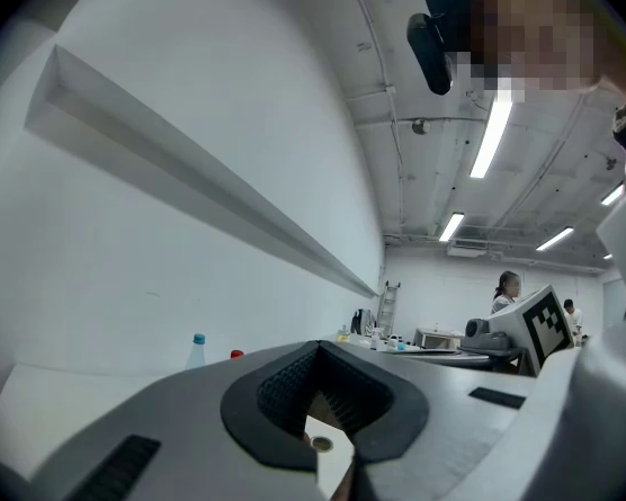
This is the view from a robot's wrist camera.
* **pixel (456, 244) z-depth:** 326.7 centimetres.
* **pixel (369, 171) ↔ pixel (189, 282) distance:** 260.0 centimetres.
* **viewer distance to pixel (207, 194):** 56.7 centimetres.
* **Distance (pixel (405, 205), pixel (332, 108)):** 251.6 centimetres.
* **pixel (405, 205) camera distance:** 300.9 centimetres.
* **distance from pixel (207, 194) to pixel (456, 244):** 462.4 centimetres.
